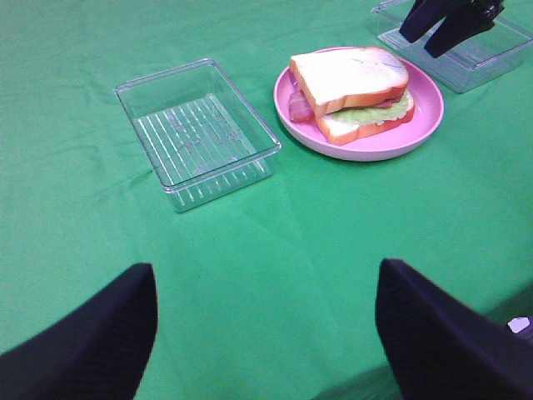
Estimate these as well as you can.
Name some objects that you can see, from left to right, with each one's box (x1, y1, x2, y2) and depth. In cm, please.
- pink plate: [274, 59, 444, 162], 50.6 cm
- sandwich: [289, 47, 415, 145], 48.1 cm

